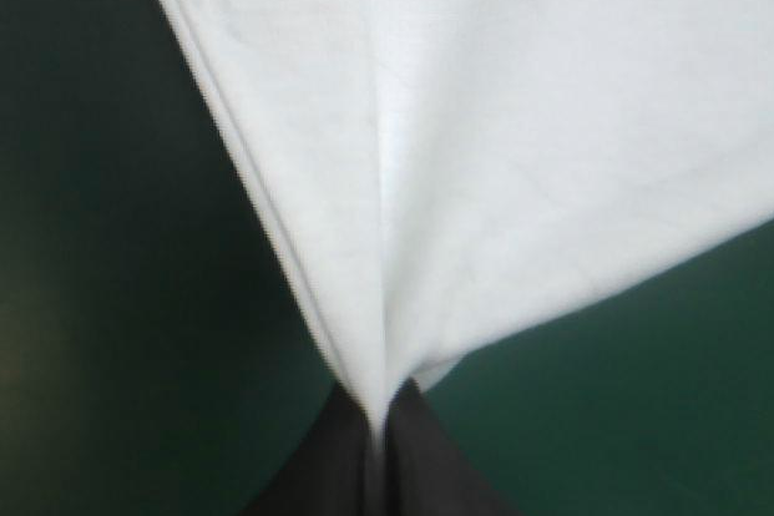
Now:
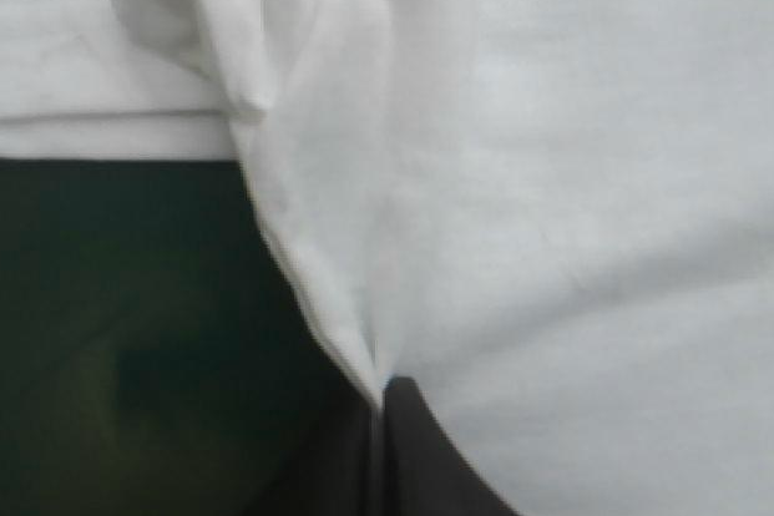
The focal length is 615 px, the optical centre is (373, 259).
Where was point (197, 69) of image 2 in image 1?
out of view
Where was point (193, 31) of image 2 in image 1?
out of view
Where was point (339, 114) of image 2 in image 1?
out of view
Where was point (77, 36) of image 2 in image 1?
out of view
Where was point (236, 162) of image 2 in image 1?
out of view
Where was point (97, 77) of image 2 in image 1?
out of view
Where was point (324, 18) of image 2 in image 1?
out of view
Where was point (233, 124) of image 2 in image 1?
out of view
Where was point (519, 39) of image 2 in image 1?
out of view
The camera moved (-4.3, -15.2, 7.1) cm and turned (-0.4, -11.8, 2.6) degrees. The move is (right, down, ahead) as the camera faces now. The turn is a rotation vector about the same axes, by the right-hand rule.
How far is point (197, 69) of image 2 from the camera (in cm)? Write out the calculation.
Same point in image 1: out of view, so can't triangulate
Estimated depth: about 11.6 cm
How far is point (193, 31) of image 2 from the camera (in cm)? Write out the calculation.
Same point in image 1: out of view, so can't triangulate
Estimated depth: about 11.4 cm
